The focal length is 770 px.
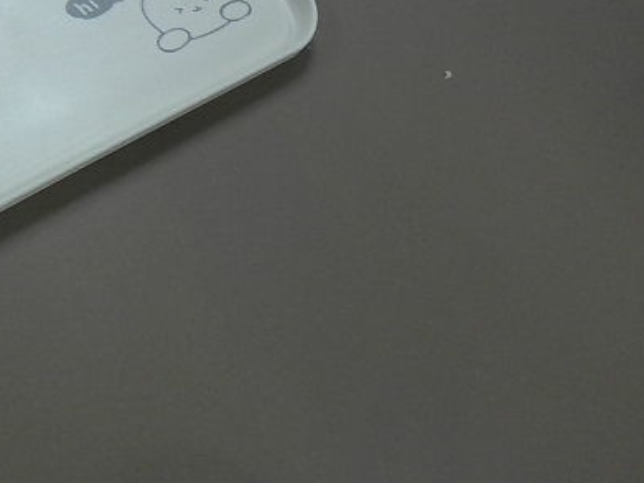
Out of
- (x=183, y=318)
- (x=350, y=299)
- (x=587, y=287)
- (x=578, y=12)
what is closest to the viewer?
(x=183, y=318)

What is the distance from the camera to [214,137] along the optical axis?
370mm

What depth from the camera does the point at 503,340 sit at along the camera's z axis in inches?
14.97

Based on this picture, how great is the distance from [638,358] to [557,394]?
0.183 feet

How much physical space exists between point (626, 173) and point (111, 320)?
0.304 metres

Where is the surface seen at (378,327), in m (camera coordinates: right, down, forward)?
(0.026, 0.040, 0.359)

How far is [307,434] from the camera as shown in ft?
1.073

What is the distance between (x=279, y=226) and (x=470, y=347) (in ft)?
0.351

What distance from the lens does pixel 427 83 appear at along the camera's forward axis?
43.0 centimetres

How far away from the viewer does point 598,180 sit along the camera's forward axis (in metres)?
0.445

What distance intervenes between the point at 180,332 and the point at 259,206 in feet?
0.242

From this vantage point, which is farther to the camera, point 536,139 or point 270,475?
point 536,139

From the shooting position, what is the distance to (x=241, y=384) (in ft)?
1.067

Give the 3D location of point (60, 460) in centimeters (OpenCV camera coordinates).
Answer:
(-10.1, 8.4, 28.8)

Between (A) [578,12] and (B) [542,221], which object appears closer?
(B) [542,221]

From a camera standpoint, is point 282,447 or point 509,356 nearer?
point 282,447

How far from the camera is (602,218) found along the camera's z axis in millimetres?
434

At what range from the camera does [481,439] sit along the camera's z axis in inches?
13.98

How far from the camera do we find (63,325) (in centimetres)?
30.8

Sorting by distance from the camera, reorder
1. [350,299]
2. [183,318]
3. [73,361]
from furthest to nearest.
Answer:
1. [350,299]
2. [183,318]
3. [73,361]

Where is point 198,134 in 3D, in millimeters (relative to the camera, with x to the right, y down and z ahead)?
(-60, -52, 367)

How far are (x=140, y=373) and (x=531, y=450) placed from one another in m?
0.181

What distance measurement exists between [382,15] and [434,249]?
0.144 m
